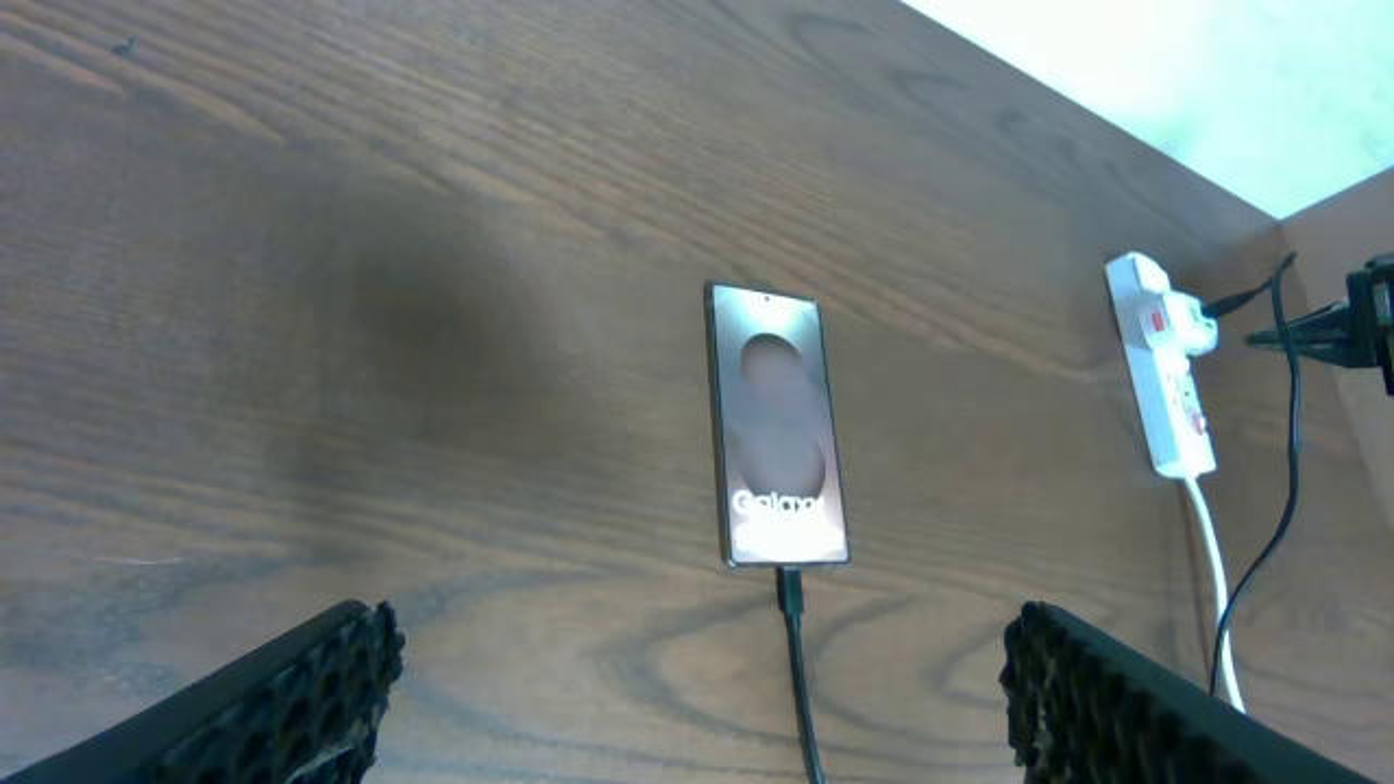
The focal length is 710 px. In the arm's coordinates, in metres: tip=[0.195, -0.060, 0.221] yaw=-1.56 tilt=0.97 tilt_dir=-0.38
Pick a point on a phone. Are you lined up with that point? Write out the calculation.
Phone: at (780, 512)
Where the gripper would land if lowered straight down: (418, 676)
Gap right in the image ≈ 0.170 m
Gap up in the image ≈ 0.086 m
Image right, in the arm's axes = (cos(yaw), sin(yaw)) = (cos(-1.56), sin(-1.56)) = (0.011, -1.000)
Image up, in the arm's axes = (-sin(yaw), cos(yaw)) = (1.000, 0.011)
Move = gap right * image right + gap up * image up = 0.170 * (0.011, -1.000) + 0.086 * (1.000, 0.011) = (0.088, -0.169) m
Goal = tip + move = (0.195, -0.060) + (0.088, -0.169) = (0.283, -0.229) m
Distance to move = sqrt(0.088^2 + (-0.169)^2) = 0.191 m
Lined up (within 0.02 m)? 0.191 >= 0.02, so no
